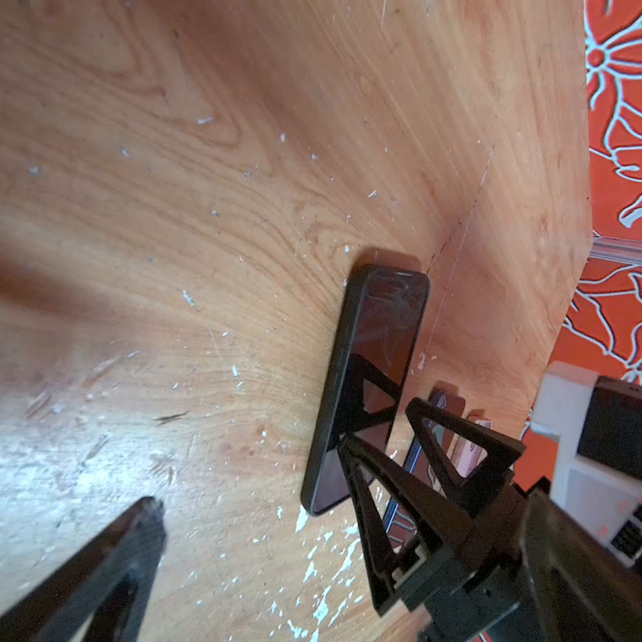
distance left right from fingers to the phone at (x=388, y=292)? (Unit: centimetres) 3 centimetres to the right
how far do I still have to push forward to be even with the phone at (x=388, y=292)
(Unit: centimetres) 14 centimetres
